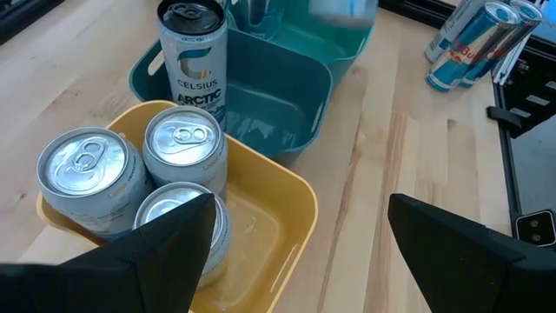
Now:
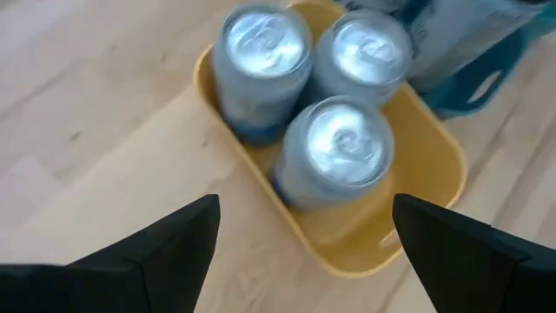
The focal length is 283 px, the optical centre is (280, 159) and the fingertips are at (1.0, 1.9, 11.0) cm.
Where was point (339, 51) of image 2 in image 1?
[156, 148]
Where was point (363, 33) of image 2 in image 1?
[173, 126]
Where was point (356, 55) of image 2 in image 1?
[173, 145]
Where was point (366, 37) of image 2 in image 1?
[177, 128]
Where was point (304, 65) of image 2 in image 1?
[128, 169]
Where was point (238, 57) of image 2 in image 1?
[62, 186]
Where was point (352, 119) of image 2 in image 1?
[182, 200]
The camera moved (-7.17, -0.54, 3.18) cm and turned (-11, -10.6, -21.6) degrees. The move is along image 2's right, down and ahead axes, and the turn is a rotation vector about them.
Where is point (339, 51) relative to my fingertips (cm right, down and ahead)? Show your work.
Same point in image 1: (156, 148)
Lens distortion: small
With the camera's turn undone = (156, 148) rotated by (11, 10.6, 21.6) degrees = (232, 61)
Disparity in x = 232 − 339 = -107 px
Pixels from centre = 232 − 280 = -48 px
Depth = (focal length × move right − pixels from centre × move ahead) / disparity = (283 × (-7.17) − (-48) × 3.18) / (-107) = (-2029.11 − (-152.64)) / (-107) = -1876.47 / (-107) = 17.5 cm
Right of the camera = (x − centre x) × depth / focal length = (339 − 280) × 17.5 / 283 = 3.6 cm
Down from the camera = (y − centre y) × depth / focal length = (51 − 159) × 17.5 / 283 = -6.7 cm
Offset = (right, down, depth) − fingertips = (3.6, -6.7, 17.5) − (1.0, 1.9, 11.0) = (2.6, -8.6, 6.5) cm
Would the fingertips close on that exact spot? no
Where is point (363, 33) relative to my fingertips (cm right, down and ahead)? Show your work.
Same point in image 1: (173, 126)
Lens distortion: small
With the camera's turn undone = (173, 126) rotated by (11, 10.6, 21.6) degrees = (254, 45)
Disparity in x = 254 − 363 = -109 px
Pixels from centre = 254 − 280 = -26 px
Depth = (focal length × move right − pixels from centre × move ahead) / disparity = (283 × (-7.17) − (-26) × 3.18) / (-109) = (-2029.11 − (-82.68)) / (-109) = -1946.43 / (-109) = 17.9 cm
Right of the camera = (x − centre x) × depth / focal length = (363 − 280) × 17.9 / 283 = 5.2 cm
Down from the camera = (y − centre y) × depth / focal length = (33 − 159) × 17.9 / 283 = -8.0 cm
Offset = (right, down, depth) − fingertips = (5.2, -8.0, 17.9) − (1.0, 1.9, 11.0) = (4.2, -9.9, 6.9) cm
Would the fingertips close on that exact spot? no
